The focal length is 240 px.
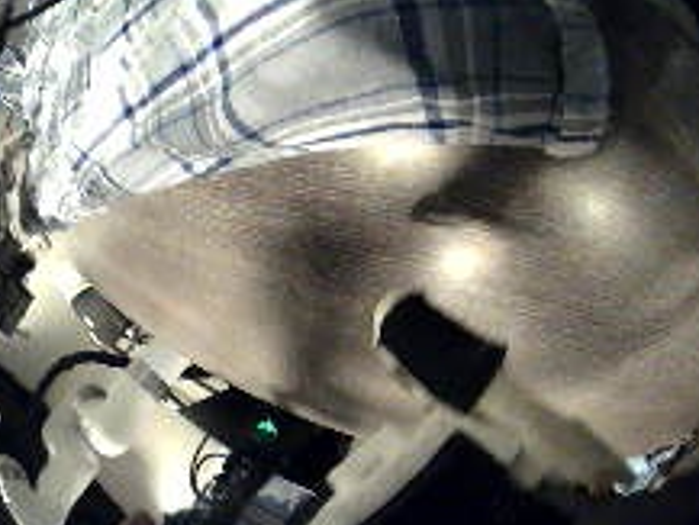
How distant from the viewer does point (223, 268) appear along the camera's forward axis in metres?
0.129

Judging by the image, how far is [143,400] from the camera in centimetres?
31.7

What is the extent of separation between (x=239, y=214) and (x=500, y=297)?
0.113 metres

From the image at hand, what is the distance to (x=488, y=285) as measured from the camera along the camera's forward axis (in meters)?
0.082

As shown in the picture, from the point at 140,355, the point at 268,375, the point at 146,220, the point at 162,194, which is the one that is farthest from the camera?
the point at 140,355

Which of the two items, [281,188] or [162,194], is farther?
[162,194]

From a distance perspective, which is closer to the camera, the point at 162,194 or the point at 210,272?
the point at 162,194

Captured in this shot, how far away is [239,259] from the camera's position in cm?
11.9

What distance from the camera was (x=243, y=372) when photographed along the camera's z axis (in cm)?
22.9

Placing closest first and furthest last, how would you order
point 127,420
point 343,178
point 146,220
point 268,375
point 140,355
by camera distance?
point 343,178 → point 146,220 → point 268,375 → point 127,420 → point 140,355

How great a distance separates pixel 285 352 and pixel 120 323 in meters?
1.872

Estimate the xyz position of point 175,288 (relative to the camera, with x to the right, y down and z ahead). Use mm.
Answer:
(-144, 21, 172)

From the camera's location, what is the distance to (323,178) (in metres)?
0.079

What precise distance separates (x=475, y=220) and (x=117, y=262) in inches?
12.90

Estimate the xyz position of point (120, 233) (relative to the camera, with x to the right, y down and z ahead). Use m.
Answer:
(-0.200, -0.027, 0.158)

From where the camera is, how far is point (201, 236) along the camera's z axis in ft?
0.391

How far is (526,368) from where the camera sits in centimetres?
9.9

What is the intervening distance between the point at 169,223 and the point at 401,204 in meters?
0.135

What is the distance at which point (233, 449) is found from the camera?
1.168 feet

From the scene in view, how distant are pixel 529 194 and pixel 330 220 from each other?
0.216ft

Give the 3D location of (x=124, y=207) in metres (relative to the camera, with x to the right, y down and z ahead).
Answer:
(-0.167, -0.042, 0.133)

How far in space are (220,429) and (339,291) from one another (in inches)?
20.57

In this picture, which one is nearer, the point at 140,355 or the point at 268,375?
the point at 268,375
